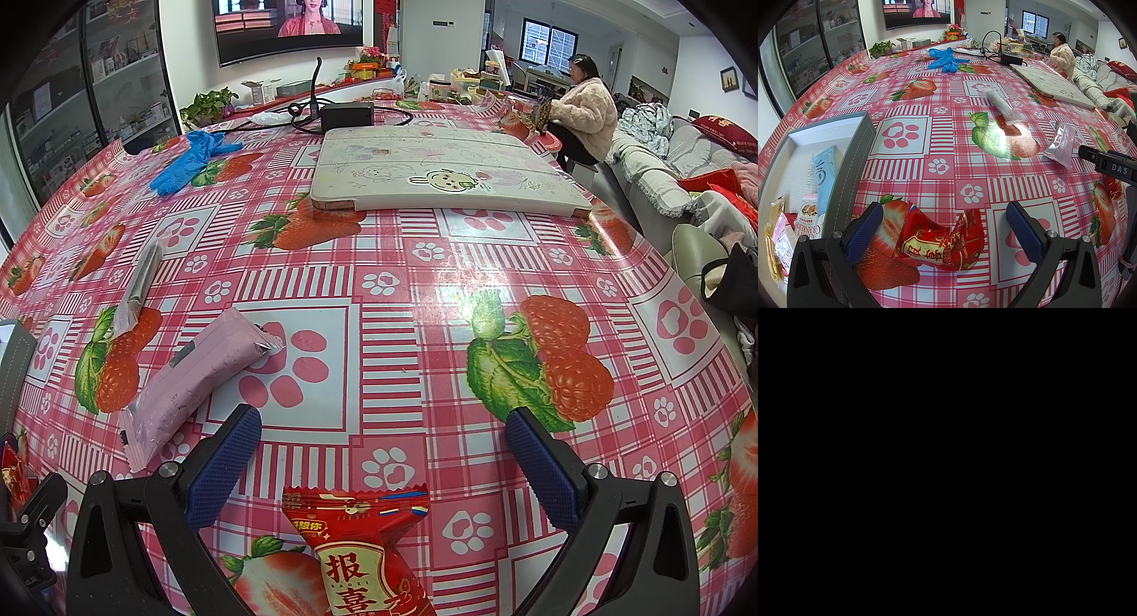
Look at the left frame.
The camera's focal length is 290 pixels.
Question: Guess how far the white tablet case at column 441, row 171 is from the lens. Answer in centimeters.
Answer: 21.0 cm.

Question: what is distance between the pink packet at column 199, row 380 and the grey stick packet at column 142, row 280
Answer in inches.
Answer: 4.2 in.

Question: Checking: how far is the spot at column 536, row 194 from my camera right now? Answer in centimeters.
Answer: 19.5 cm.

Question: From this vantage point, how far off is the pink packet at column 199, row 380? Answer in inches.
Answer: 3.9 in.

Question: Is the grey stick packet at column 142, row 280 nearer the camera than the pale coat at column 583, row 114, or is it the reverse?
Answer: The grey stick packet.

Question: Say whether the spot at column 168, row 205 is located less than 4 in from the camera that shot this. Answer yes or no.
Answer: No.

